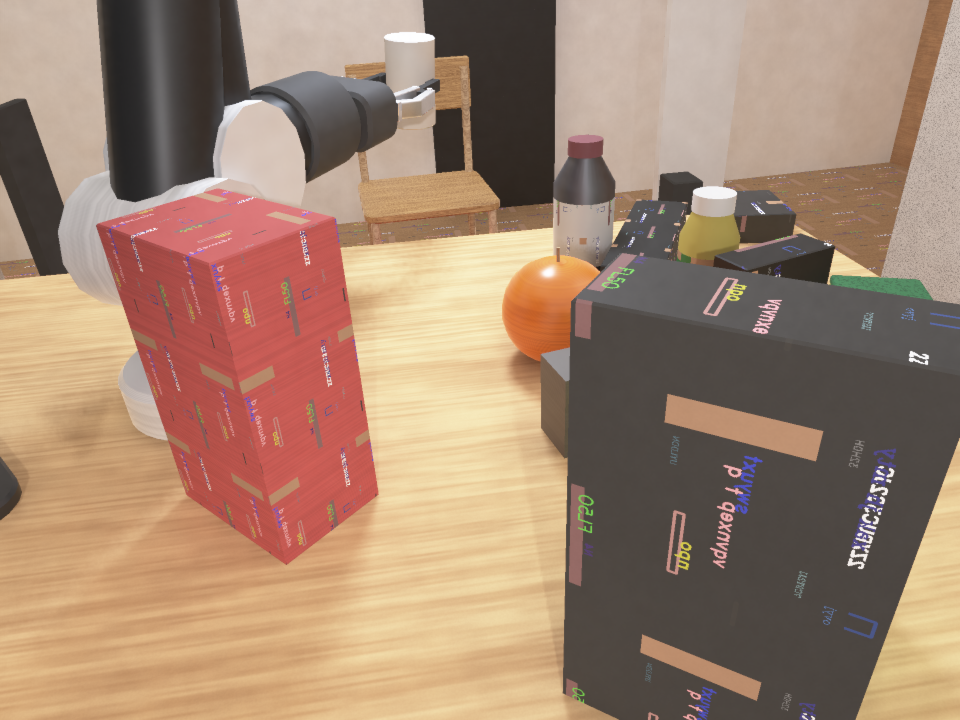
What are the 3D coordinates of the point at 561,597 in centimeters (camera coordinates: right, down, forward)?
(3.8, 11.1, 32.5)

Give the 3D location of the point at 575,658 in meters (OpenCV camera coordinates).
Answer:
(0.037, 0.115, 0.267)

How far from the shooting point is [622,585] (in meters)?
0.236

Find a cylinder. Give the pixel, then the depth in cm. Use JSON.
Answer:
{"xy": [410, 69], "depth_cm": 65.4}

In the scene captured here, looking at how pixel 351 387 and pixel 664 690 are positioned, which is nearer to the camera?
pixel 664 690

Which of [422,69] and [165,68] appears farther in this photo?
[422,69]

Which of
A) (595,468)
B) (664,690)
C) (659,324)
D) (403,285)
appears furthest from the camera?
(403,285)

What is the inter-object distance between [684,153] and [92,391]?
2.022 meters

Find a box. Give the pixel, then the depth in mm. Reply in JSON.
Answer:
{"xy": [249, 360], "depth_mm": 296}

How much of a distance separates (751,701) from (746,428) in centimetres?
10.7

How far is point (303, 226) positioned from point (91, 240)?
0.178m

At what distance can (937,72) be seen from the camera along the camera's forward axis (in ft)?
5.208

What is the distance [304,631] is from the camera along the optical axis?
315 millimetres

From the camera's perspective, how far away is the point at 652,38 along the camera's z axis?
3.417 m

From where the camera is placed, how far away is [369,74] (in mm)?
2337

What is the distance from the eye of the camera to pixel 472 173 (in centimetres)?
253.6

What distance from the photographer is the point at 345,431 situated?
35.6cm

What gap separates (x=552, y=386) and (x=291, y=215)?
17.7 centimetres

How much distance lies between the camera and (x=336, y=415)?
348mm
